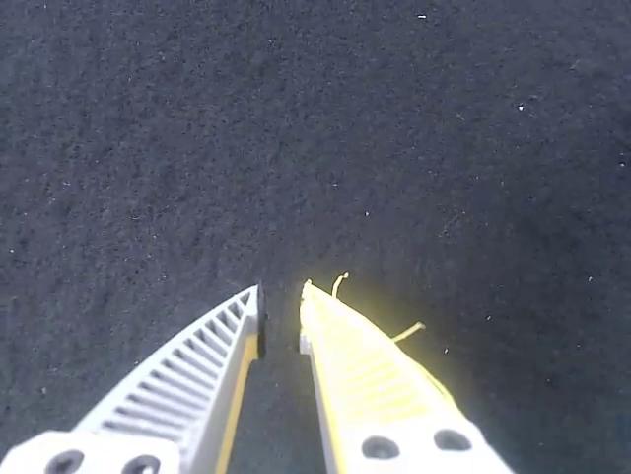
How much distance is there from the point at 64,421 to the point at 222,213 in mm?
91

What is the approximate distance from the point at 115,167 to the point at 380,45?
0.429 ft

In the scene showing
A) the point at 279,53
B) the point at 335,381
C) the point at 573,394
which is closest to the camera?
the point at 335,381

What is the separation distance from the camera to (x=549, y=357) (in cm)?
15.5

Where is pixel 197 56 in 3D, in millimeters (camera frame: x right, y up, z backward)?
(-50, 82, -212)

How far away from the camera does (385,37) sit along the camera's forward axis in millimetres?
211

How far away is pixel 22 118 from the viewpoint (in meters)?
0.204

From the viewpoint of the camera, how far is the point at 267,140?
0.192 m

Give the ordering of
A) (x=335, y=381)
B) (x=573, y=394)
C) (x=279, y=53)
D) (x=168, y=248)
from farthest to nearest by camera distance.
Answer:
(x=279, y=53)
(x=168, y=248)
(x=573, y=394)
(x=335, y=381)

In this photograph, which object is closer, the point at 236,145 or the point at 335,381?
the point at 335,381

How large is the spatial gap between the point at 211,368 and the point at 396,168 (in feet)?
0.395

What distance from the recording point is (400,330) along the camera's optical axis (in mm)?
160

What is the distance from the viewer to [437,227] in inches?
6.86

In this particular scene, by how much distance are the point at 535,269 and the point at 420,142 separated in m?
0.067

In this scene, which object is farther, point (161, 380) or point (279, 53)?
point (279, 53)

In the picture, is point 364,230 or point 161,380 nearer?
point 161,380

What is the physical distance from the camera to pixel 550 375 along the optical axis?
153 mm

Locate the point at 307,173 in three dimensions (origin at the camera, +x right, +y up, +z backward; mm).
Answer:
(1, 24, -185)

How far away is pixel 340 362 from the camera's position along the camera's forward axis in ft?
0.318

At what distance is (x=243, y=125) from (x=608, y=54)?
16.9 centimetres

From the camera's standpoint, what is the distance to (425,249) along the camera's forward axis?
0.171 meters

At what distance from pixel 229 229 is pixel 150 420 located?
0.103 m

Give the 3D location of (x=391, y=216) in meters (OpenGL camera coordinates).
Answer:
(0.035, 0.006, -0.176)
